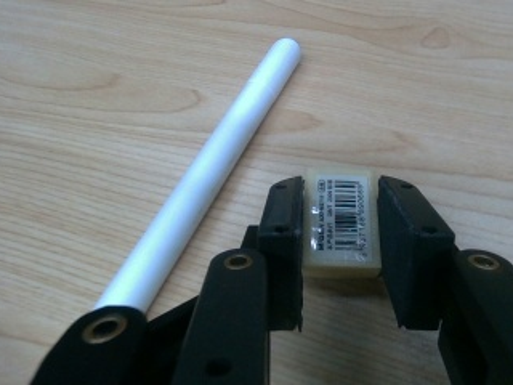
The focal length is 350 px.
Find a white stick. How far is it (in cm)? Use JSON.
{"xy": [132, 289], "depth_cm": 9.8}
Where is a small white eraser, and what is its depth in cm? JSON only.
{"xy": [340, 188], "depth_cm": 9.5}
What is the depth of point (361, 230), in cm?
8.9
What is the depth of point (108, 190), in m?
0.127
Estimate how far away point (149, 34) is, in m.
0.166
